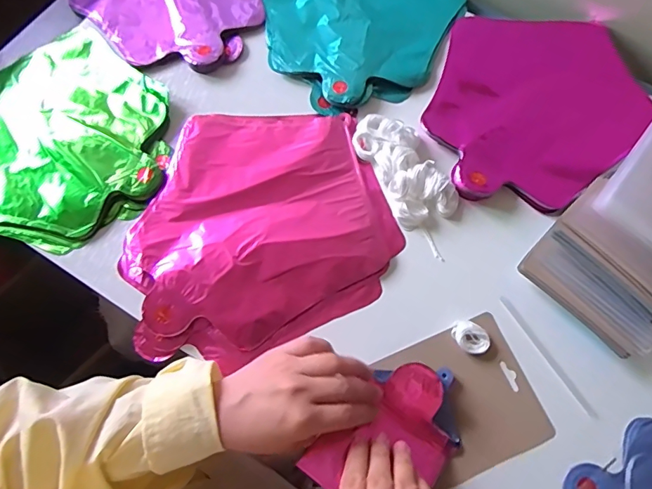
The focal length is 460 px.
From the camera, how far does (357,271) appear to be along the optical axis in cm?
43.0

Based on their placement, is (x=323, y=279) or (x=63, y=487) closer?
(x=63, y=487)

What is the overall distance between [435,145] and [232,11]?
0.924ft

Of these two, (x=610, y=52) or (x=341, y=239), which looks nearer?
(x=341, y=239)

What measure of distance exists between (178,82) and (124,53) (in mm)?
73

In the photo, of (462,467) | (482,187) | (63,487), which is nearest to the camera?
(63,487)

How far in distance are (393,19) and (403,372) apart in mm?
392

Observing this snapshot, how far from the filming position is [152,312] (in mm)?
412

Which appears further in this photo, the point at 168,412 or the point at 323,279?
the point at 323,279

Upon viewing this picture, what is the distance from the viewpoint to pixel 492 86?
0.495 metres

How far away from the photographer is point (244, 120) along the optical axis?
1.604 ft

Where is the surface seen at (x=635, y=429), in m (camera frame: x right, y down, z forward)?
(0.260, 0.156, 0.388)

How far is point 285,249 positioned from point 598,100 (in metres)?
0.354

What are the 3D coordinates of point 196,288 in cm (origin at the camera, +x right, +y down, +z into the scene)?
(-11.7, 4.0, 41.6)

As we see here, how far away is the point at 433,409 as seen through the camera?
0.380m

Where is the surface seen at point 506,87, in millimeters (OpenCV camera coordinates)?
(193, -167, 492)

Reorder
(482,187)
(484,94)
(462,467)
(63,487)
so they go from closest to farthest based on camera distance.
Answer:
(63,487) → (462,467) → (482,187) → (484,94)

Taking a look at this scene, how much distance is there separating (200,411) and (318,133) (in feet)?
0.939

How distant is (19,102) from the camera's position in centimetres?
52.1

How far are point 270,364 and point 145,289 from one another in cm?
15.0

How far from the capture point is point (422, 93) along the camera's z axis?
1.637 feet

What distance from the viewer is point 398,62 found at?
1.653ft

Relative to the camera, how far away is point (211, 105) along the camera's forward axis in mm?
499
